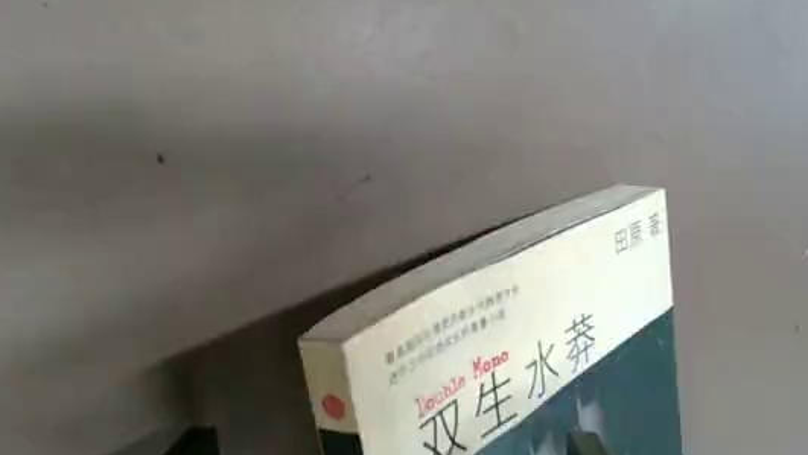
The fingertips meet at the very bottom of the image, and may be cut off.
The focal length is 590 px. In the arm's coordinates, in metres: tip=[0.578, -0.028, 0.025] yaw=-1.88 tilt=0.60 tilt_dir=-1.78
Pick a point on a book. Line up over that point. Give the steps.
Book: at (516, 378)
Going straight down, the gripper lands at: (396, 440)
Gap right in the image ≈ 0.038 m
Gap up in the image ≈ 0.011 m
Image right, in the arm's axes = (cos(yaw), sin(yaw)) = (cos(-1.88), sin(-1.88)) = (-0.304, -0.953)
Image up, in the arm's axes = (-sin(yaw), cos(yaw)) = (0.953, -0.304)
Move = gap right * image right + gap up * image up = 0.038 * (-0.304, -0.953) + 0.011 * (0.953, -0.304) = (-0.001, -0.040) m
Goal = tip + move = (0.578, -0.028) + (-0.001, -0.040) = (0.577, -0.068) m
Length of the move = sqrt((-0.001)^2 + (-0.040)^2) = 0.040 m
Lined up to begin with (within 0.02 m)? 0.040 >= 0.02, so no
